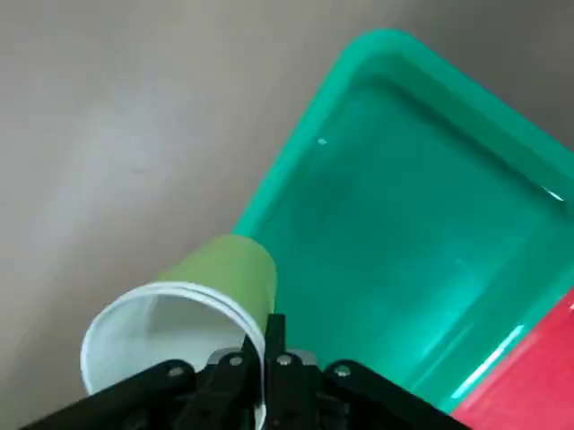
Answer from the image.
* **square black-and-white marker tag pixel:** No square black-and-white marker tag visible
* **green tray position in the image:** [377, 205]
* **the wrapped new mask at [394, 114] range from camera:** Wrapped new mask not visible
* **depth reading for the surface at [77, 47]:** 25.6 centimeters
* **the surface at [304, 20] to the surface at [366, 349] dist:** 27.5 centimeters
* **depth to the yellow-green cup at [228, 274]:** 13.6 centimeters
